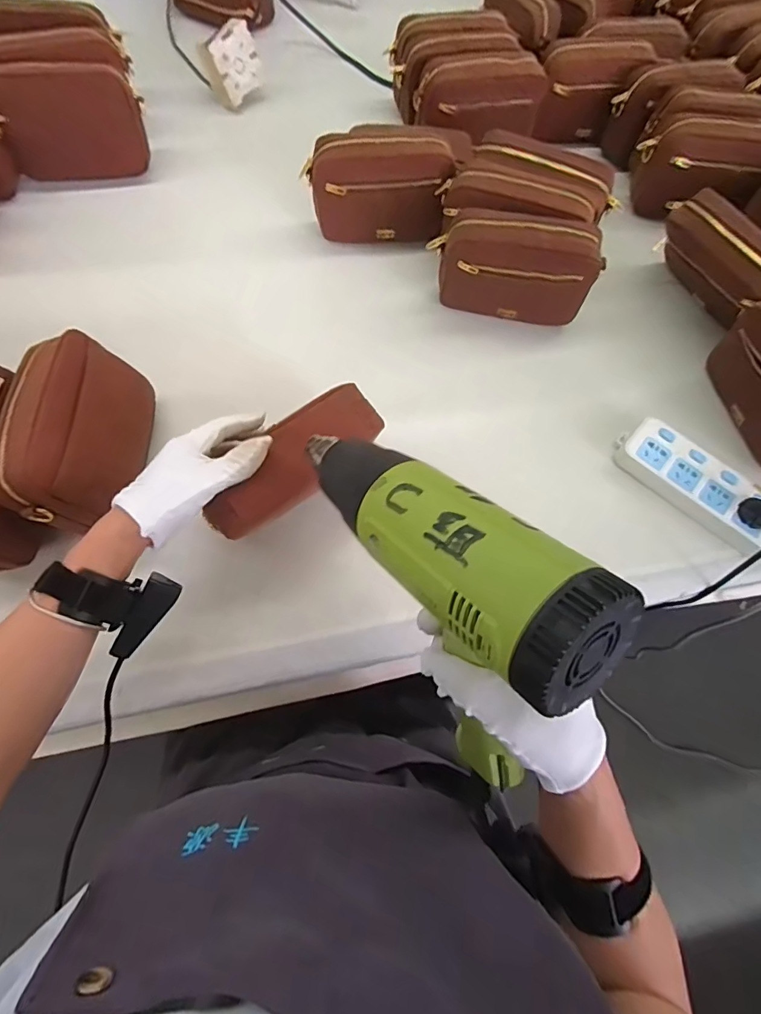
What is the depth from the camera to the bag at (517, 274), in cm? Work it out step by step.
Edges: (430, 247), (603, 270)
True size parallel to the image plane ≈ 22.8 cm
Apparent size = sqrt((603 - 430)^2 + (270 - 247)^2) = 175 px
Focal length ≈ 470 px
Depth = focal length * true size / apparent size = 470 * 22.8 / 175 = 61.2 cm
